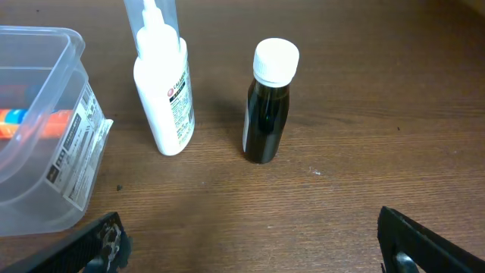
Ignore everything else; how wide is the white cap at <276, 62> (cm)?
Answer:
around 2.9 centimeters
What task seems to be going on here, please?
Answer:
The gripper seems to be approaching items on a table, perhaps to pick one up, though the exact task isn't clear.
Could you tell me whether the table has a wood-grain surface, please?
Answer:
Yes, it does.
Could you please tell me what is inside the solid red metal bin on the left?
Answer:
The bin is actually clear plastic; something orange and blue is inside.
